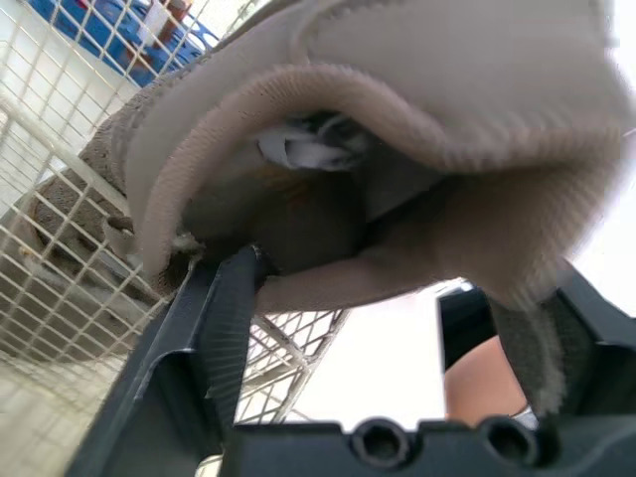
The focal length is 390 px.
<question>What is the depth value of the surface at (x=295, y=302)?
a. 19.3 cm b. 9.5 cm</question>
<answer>b</answer>
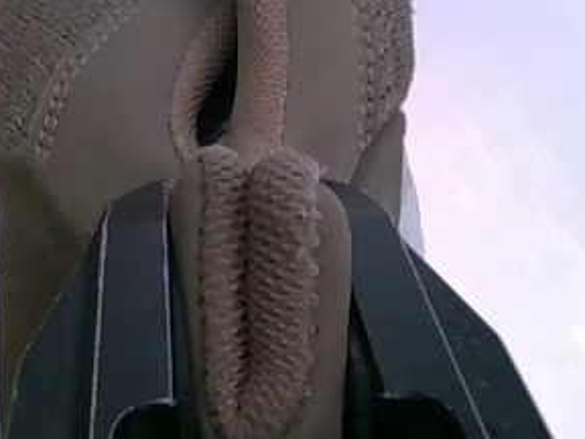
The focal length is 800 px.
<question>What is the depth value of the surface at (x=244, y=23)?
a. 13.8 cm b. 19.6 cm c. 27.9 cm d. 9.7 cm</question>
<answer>d</answer>
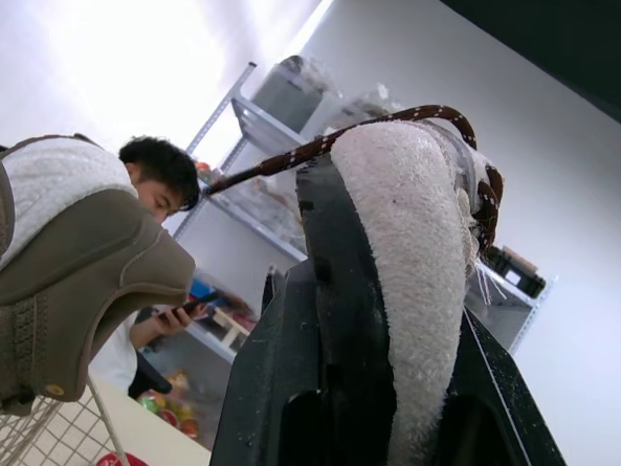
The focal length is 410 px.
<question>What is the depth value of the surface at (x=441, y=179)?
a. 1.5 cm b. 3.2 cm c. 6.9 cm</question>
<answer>c</answer>
